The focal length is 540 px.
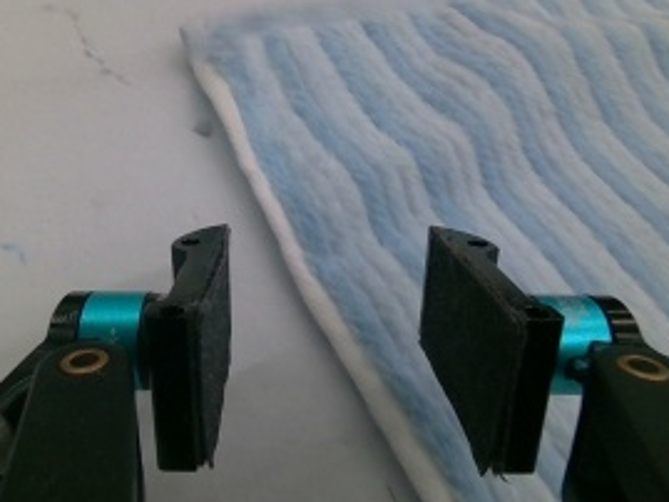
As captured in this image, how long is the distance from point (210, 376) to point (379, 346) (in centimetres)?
5.4

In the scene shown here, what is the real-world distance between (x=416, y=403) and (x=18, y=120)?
0.121 metres

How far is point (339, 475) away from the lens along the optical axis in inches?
4.16

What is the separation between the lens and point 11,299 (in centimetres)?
10.8

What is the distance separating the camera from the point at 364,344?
12.2cm

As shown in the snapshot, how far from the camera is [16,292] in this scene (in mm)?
109

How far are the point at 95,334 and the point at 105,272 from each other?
0.153ft

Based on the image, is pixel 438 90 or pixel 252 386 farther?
pixel 438 90

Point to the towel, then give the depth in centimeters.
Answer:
(595, 160), 17.3 centimeters

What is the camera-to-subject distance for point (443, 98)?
6.84 inches

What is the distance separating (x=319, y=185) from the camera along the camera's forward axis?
0.144m

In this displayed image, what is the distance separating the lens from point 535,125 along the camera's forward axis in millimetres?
176

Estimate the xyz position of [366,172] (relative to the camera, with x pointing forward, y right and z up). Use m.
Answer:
(0.149, 0.008, 0.021)

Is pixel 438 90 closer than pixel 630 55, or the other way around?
pixel 438 90

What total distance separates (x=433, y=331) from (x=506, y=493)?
30mm

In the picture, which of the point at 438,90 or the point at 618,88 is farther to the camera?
the point at 618,88

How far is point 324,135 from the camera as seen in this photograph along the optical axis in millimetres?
154

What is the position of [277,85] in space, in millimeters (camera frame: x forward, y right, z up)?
(160, -17, 49)
